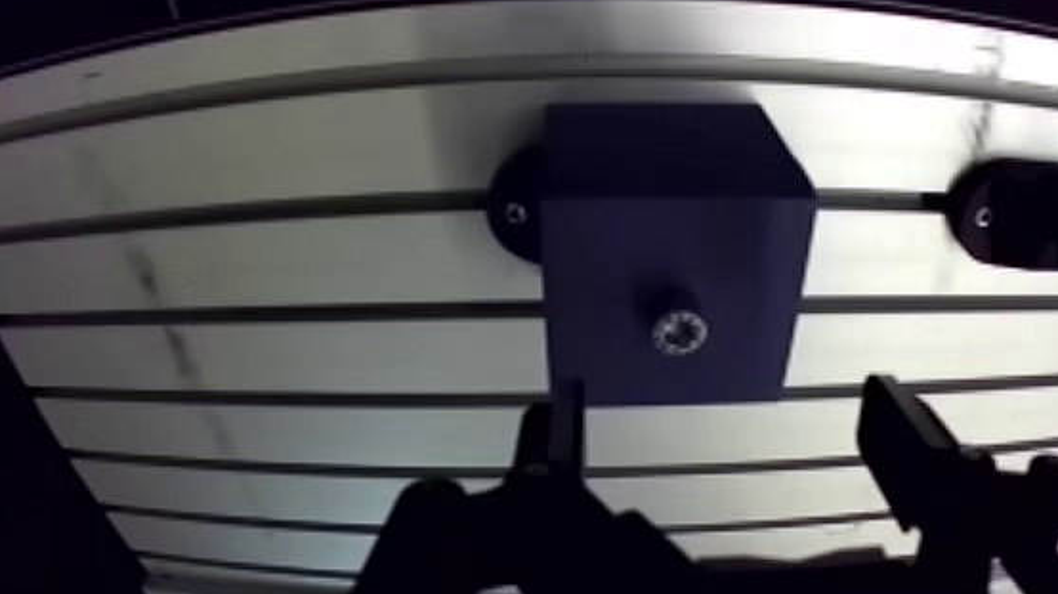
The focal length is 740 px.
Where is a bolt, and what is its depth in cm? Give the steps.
Location: (680, 331)
Opposite edges: (652, 333), (707, 333)
Apparent span = 707 - 652 = 55 px
Real span ≈ 1.6 cm
Distance from the camera = focal length × real span / apparent span = 740 × 1.6 / 55 = 21.5 cm
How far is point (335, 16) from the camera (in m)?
0.219
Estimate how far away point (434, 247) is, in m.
0.276
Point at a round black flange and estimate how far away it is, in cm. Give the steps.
Location: (520, 176)
Opposite edges: (512, 252), (516, 151)
Apparent span = √((516 - 512)² + (252 - 151)²) = 101 px
Real span ≈ 3.6 cm
Distance from the camera = focal length × real span / apparent span = 740 × 3.6 / 101 = 26.4 cm
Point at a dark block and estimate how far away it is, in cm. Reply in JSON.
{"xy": [680, 195], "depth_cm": 19.0}
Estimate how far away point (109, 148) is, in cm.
24.1
